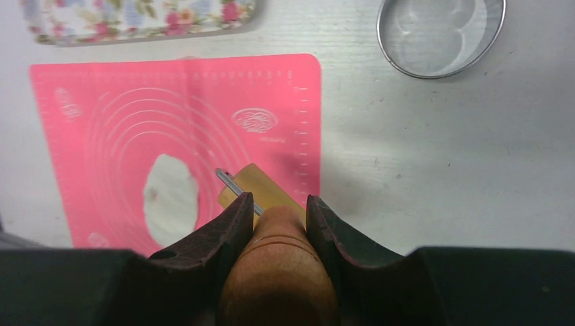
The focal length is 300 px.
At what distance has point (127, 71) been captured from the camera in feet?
1.058

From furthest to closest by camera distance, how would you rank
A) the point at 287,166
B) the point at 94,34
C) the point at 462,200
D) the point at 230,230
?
the point at 94,34 → the point at 287,166 → the point at 462,200 → the point at 230,230

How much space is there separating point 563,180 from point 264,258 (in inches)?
9.38

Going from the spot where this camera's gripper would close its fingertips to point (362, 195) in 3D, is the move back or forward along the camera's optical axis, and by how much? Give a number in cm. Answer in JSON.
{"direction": "forward", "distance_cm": 11.3}

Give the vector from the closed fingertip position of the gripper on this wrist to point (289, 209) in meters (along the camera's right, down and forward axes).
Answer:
(0.005, 0.007, 0.009)

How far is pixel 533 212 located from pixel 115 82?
0.416m

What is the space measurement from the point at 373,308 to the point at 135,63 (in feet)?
1.134

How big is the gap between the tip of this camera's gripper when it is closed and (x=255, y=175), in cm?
7.2

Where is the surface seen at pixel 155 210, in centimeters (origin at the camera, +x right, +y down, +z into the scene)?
(-16.2, 6.0, 36.6)

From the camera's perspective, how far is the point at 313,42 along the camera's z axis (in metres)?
0.241

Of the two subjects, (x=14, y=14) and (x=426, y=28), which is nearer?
(x=426, y=28)

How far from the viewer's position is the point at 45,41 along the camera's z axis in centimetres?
34.4

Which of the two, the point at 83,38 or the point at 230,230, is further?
the point at 83,38

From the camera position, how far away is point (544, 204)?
21.2 cm

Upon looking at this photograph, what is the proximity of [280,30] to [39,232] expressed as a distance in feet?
1.754

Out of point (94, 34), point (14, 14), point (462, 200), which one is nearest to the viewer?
point (462, 200)

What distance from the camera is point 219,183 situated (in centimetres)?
31.8

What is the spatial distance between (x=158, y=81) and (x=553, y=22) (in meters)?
0.328

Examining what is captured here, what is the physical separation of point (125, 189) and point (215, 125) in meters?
0.174

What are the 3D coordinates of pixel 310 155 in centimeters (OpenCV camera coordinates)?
(2.3, -0.6, 27.0)

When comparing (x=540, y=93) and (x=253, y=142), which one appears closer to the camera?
(x=540, y=93)

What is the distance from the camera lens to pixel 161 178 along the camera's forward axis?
0.346m

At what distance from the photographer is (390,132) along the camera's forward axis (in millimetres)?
238

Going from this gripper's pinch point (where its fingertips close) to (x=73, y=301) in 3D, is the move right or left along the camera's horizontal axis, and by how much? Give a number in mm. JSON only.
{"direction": "left", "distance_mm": 18}

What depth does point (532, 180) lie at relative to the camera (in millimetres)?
210

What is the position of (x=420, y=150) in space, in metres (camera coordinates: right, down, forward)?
(0.107, -0.010, 0.233)

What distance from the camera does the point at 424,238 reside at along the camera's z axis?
252 mm
